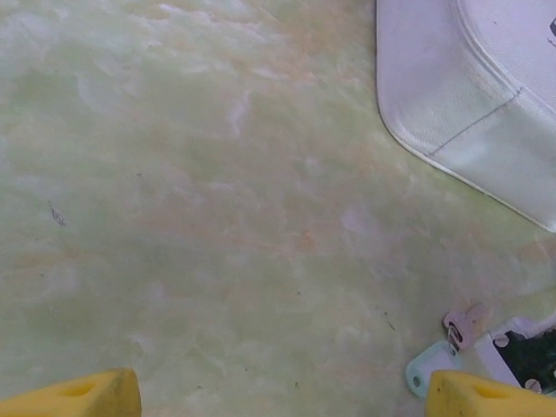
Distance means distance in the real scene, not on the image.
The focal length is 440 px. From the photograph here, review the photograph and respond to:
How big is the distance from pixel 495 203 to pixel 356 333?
221 millimetres

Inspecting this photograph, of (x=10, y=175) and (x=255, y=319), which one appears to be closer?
(x=10, y=175)

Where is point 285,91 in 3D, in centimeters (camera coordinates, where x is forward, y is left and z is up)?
(30.8, -0.5, 8.0)

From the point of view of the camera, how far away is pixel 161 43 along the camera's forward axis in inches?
10.53

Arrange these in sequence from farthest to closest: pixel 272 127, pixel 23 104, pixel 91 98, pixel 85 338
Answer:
1. pixel 272 127
2. pixel 91 98
3. pixel 23 104
4. pixel 85 338

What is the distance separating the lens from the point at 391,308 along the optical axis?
10.74 inches

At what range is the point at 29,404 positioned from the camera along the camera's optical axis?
7.2 cm

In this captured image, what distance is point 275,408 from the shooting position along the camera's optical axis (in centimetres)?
20.5

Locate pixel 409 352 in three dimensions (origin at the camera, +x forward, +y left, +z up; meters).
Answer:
(0.265, -0.080, -0.087)

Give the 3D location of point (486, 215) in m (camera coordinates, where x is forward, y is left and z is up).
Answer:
(0.377, -0.178, -0.006)

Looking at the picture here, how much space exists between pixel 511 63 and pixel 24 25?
0.29 metres

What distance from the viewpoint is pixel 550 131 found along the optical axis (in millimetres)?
317

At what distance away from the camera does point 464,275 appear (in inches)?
12.79

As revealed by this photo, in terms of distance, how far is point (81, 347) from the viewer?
174 mm

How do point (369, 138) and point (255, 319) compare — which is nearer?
point (255, 319)

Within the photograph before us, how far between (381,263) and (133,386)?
21.8 cm

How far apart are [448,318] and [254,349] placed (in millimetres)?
149

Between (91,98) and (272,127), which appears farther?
(272,127)

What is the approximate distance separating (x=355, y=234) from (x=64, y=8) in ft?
0.69

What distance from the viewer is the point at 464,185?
0.38 metres

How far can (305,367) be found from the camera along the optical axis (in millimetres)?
223

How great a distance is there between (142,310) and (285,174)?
0.12 meters

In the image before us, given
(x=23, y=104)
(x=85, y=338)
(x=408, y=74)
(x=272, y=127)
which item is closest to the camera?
(x=85, y=338)
